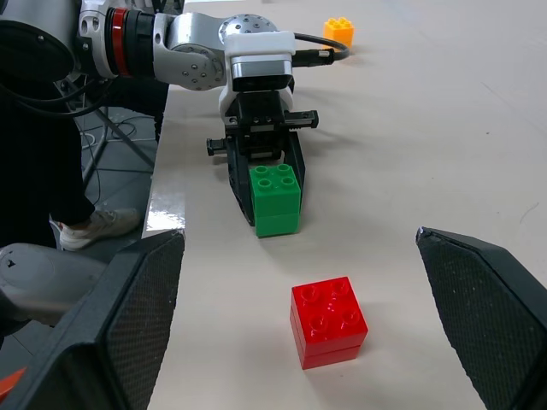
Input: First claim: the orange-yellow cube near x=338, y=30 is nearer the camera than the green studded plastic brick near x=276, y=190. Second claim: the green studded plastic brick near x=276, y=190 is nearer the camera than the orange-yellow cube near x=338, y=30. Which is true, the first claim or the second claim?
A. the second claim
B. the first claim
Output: A. the second claim
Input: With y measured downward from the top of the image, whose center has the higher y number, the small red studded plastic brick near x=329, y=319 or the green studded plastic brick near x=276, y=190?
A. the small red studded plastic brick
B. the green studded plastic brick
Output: A. the small red studded plastic brick
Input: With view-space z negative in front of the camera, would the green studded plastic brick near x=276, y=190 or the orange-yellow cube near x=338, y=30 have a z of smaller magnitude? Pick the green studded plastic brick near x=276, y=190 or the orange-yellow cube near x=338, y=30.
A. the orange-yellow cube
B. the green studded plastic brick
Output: B. the green studded plastic brick
